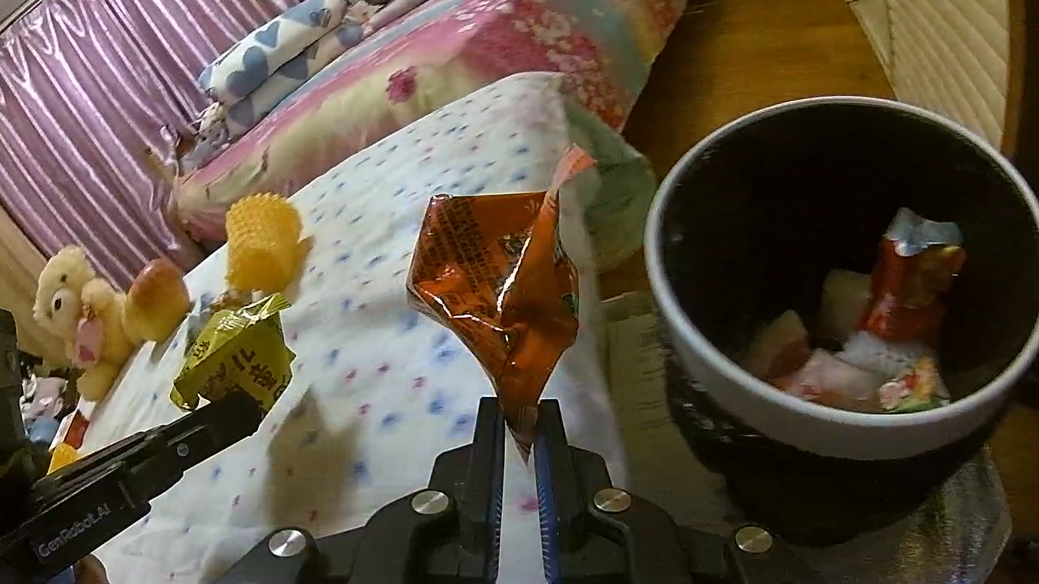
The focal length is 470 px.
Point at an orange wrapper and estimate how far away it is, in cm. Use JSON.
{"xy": [495, 287], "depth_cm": 11.2}
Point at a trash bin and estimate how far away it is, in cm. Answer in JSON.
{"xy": [684, 256], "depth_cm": 19.4}
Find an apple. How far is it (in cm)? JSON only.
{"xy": [159, 298], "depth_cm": 37.3}
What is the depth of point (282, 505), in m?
0.16
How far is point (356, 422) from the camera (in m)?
0.17
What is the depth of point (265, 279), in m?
0.29
